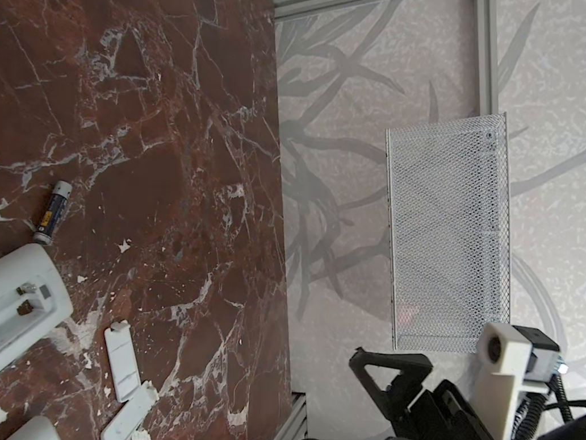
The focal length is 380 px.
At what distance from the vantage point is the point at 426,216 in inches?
26.98

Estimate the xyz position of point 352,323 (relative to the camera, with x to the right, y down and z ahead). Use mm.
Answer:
(121, 195, 749)

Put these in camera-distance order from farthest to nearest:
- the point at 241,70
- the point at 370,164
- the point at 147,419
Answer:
the point at 370,164
the point at 241,70
the point at 147,419

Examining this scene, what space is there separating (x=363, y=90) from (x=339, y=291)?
367 millimetres

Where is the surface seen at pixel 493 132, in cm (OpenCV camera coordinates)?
(31.8, -12.6, 60.6)

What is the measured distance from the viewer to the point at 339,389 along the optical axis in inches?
29.69

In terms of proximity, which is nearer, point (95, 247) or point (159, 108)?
point (95, 247)

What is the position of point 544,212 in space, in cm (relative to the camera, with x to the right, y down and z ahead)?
(43.8, -1.1, 64.9)

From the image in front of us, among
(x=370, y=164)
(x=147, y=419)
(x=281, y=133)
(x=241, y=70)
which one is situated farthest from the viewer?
(x=281, y=133)

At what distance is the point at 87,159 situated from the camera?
30.5cm

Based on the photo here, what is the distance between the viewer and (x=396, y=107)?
73.4 centimetres

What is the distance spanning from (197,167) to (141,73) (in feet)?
0.355

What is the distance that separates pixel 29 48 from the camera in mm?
271

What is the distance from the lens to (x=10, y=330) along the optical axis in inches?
8.71

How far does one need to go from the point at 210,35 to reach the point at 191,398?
1.326ft

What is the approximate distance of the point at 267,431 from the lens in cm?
58.6

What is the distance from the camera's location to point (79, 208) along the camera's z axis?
0.294 meters

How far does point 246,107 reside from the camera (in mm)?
592

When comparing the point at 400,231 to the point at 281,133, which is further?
the point at 281,133

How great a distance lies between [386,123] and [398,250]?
24.3cm

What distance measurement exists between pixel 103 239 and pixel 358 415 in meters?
0.626

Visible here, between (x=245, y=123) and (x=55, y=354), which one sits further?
(x=245, y=123)

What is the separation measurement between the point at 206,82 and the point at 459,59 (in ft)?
1.541
